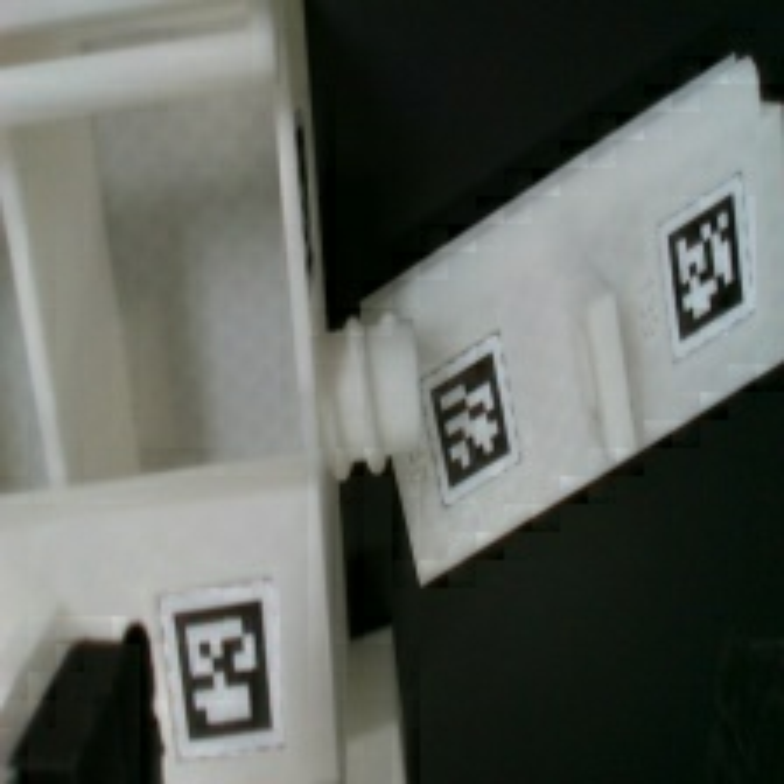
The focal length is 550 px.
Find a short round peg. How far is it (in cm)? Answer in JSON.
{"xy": [369, 393], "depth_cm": 13.8}
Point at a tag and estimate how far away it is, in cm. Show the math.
Pixel: (222, 666)
Endpoints: (166, 676), (273, 664)
Size in the image = √((273 − 166)² + (676 − 664)²) = 108 px
Physical size ≈ 2.5 cm
Distance from the camera = focal length × physical size ÷ size in the image = 550 × 2.5 ÷ 108 = 12.7 cm
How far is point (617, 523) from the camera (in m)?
0.194
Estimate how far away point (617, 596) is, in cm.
19.9
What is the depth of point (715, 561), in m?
0.199
